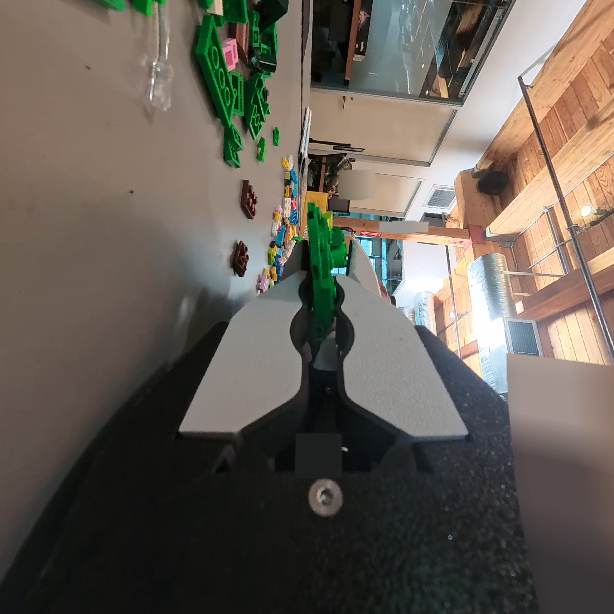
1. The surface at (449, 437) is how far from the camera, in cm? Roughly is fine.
About 6 centimeters.
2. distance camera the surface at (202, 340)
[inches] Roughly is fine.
About 4 inches from the camera.
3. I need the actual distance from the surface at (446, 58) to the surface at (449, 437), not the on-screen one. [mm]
Straight line: 4519 millimeters.
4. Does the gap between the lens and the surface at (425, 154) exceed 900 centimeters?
no
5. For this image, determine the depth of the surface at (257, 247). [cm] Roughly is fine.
Maybe 24 centimeters.
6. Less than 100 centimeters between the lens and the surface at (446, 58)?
no
